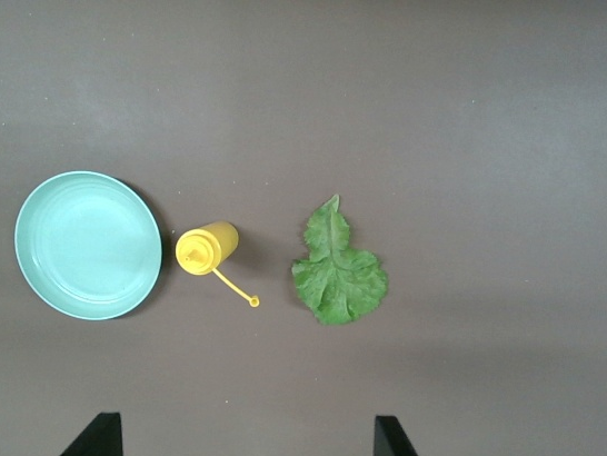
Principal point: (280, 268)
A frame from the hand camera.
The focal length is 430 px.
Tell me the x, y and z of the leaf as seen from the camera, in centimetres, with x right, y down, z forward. [8.0, 1.6, 57.2]
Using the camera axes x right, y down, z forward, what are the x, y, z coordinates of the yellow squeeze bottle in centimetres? [-7.3, -2.4, 43.1]
